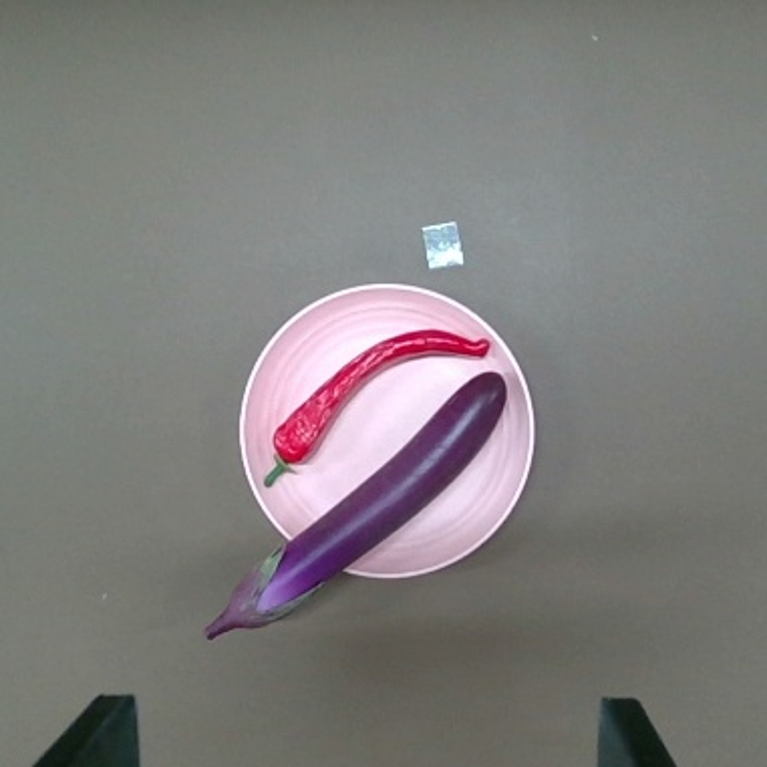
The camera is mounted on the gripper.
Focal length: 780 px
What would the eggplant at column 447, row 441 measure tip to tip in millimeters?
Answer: ~230 mm
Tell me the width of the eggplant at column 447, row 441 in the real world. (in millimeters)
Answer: ~35 mm
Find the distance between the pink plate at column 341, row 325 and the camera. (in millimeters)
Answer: ~531 mm
